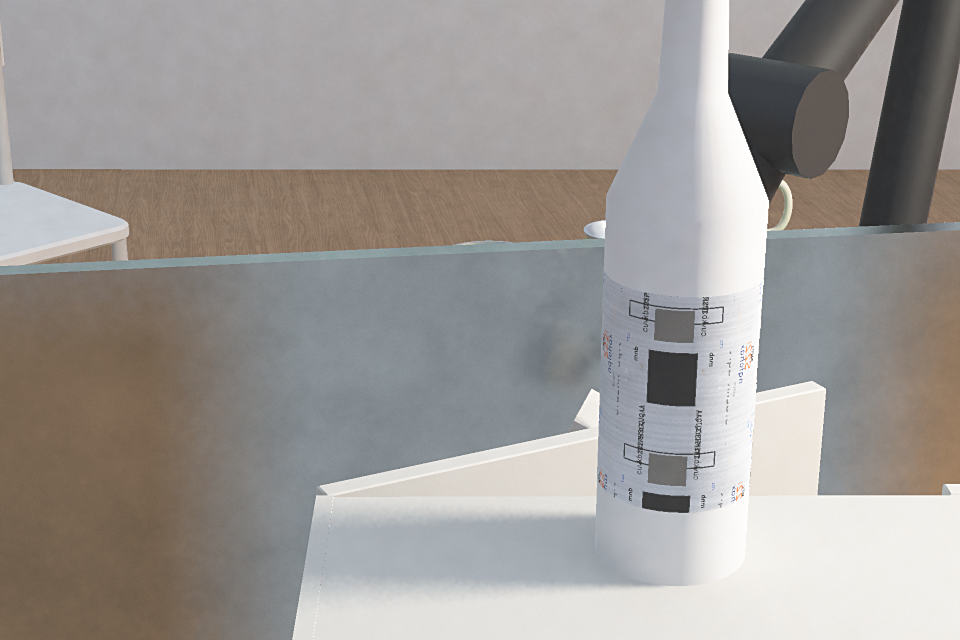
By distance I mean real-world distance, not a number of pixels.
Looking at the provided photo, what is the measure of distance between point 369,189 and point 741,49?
3.899 feet

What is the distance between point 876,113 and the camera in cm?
513.3

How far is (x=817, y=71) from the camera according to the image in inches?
45.31

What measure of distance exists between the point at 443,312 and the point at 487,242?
0.782 metres

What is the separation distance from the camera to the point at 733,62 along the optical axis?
1185 mm

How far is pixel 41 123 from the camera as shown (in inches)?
200.88

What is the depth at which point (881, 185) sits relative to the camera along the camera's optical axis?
1.495 meters

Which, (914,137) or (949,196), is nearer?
(914,137)

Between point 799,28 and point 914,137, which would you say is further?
point 914,137

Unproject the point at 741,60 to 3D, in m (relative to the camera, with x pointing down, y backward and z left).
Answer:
(-0.182, -1.184, -0.183)

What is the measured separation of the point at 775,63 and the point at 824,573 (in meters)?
0.454

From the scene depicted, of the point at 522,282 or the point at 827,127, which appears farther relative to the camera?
the point at 522,282

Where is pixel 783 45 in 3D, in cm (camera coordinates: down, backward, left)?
(-19.5, -120.3, -21.6)

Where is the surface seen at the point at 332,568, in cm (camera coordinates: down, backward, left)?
(12.4, -84.1, 7.3)

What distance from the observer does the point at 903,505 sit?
909 millimetres

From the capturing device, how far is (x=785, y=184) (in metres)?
2.084

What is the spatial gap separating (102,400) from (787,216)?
108.8 centimetres

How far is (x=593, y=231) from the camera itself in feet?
7.000

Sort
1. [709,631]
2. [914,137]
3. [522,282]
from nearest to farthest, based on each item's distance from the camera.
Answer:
1. [709,631]
2. [522,282]
3. [914,137]

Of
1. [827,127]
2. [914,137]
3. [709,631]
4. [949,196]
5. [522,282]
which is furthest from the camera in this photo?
[949,196]

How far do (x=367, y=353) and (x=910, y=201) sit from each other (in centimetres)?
52.7

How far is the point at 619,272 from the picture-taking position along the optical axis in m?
0.789

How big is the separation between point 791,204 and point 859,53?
0.860 metres
